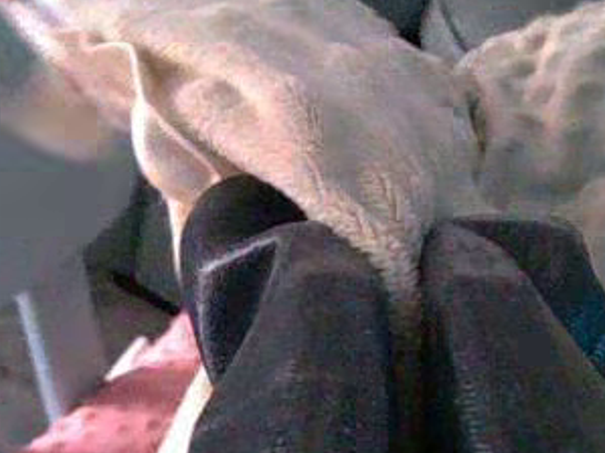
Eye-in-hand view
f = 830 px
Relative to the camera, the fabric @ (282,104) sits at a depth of 11 cm.
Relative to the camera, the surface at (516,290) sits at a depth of 8 cm.
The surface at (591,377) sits 7 cm from the camera.
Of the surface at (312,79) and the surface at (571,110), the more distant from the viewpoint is the surface at (571,110).
